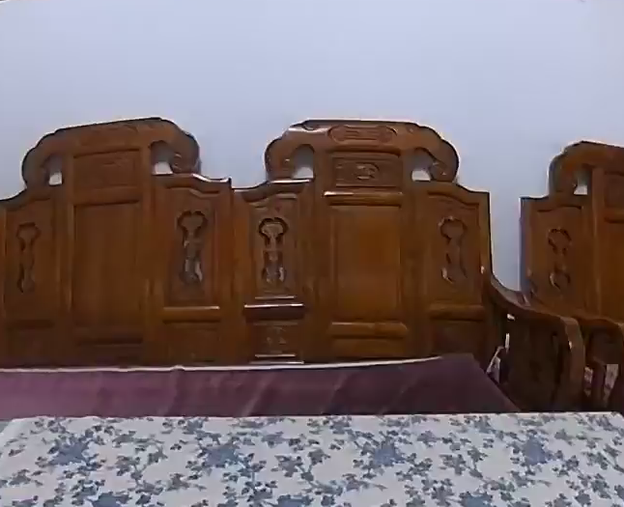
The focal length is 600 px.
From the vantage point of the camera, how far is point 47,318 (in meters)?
1.55

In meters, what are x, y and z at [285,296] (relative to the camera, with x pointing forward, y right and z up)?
(1.575, -0.070, -0.115)

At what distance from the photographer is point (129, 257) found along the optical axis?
1.58 m

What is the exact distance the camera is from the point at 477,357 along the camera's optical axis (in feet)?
5.11

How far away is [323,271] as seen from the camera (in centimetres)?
158.6

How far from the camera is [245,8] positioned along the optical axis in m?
1.59

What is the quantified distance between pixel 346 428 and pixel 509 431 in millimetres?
262

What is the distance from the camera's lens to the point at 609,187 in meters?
1.62

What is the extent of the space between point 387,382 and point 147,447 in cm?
70.9

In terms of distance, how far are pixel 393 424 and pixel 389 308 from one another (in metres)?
0.69

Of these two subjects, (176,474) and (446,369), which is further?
(446,369)

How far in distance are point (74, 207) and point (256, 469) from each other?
112.0cm

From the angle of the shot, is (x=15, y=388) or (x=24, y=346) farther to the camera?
(x=24, y=346)

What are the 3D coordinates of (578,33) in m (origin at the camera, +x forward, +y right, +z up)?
(1.607, 0.788, 0.717)

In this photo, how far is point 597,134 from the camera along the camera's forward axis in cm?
163.6

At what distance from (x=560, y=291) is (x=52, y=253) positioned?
1.44 meters

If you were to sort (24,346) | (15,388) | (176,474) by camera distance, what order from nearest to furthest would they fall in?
(176,474)
(15,388)
(24,346)

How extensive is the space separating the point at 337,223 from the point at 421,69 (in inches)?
20.11

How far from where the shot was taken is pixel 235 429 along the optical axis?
873mm

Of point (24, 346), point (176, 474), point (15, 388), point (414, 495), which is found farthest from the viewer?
point (24, 346)

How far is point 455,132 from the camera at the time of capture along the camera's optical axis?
1636 mm

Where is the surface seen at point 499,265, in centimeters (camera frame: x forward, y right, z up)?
(166.9, 54.0, -1.7)

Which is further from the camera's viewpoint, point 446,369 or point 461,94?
point 461,94
